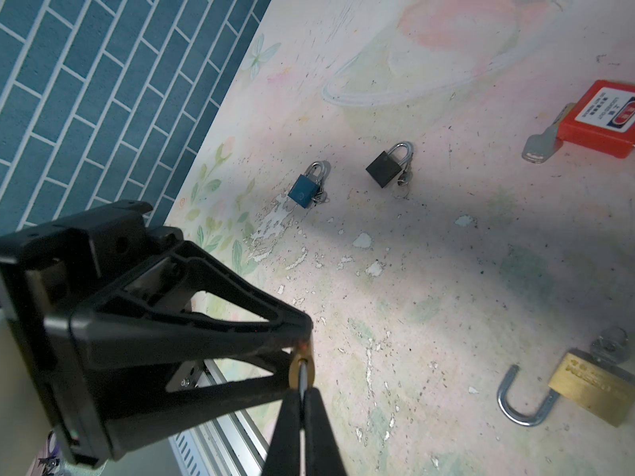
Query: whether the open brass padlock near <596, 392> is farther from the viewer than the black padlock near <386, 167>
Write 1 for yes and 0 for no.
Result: 0
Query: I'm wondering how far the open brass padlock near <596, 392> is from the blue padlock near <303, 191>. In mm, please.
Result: 312 millimeters
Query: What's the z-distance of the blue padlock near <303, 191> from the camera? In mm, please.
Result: 369 millimeters
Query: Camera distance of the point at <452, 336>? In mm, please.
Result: 240 millimeters
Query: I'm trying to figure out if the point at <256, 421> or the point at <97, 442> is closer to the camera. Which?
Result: the point at <97, 442>
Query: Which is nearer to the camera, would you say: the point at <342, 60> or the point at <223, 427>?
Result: the point at <223, 427>
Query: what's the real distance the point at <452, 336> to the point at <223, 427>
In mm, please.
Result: 306 millimeters
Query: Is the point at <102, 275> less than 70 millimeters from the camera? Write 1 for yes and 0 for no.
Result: 0
